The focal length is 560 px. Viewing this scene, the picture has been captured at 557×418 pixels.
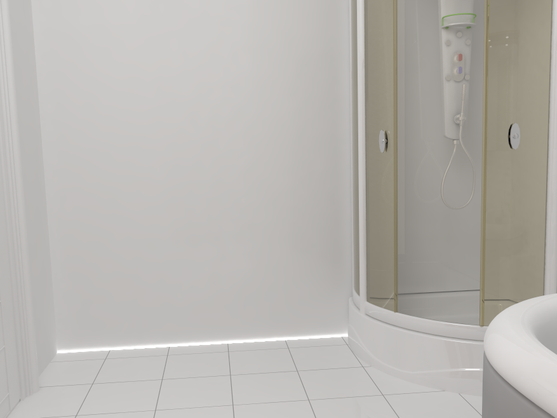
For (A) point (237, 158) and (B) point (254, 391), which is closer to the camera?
(B) point (254, 391)

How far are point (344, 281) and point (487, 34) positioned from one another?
1542 mm

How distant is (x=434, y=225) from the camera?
3.28 m

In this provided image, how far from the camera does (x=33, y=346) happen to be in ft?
8.43

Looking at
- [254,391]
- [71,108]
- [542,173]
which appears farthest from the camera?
[71,108]

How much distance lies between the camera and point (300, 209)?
3207 millimetres

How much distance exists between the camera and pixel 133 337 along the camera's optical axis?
3165 millimetres

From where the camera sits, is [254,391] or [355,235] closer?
[254,391]

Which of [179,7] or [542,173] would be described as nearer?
[542,173]

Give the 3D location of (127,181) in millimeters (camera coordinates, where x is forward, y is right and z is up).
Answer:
(3078, -829, 152)

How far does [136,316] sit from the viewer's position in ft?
10.4

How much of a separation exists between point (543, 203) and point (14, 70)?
8.05 feet

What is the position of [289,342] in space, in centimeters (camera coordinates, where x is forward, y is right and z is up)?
(322, 7, -76)

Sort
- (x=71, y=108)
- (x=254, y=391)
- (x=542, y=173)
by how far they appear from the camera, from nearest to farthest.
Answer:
(x=542, y=173) → (x=254, y=391) → (x=71, y=108)

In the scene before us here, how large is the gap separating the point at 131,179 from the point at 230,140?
0.59 m

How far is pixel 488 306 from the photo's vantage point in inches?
96.8

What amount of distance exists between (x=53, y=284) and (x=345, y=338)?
5.51ft

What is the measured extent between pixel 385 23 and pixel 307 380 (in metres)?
1.71

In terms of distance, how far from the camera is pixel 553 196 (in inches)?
93.9

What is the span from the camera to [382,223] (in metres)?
2.74

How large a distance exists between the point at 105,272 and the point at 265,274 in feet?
2.94

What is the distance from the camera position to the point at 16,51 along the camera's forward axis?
2.66 m

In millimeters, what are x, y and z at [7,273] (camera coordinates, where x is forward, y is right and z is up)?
(2404, -1177, -280)
